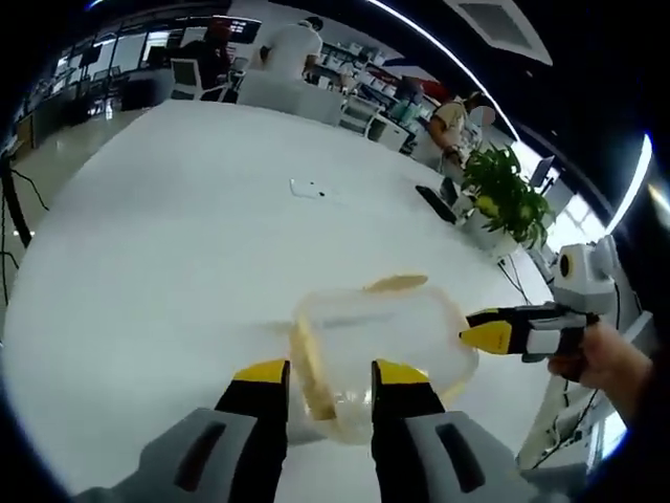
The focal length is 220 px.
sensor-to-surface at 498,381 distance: 25.5 centimetres
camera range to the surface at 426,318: 28.6 centimetres
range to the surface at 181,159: 29.7 centimetres
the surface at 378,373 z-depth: 8.9 centimetres
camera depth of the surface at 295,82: 68.9 centimetres
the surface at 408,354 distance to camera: 23.3 centimetres
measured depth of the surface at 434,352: 24.9 centimetres
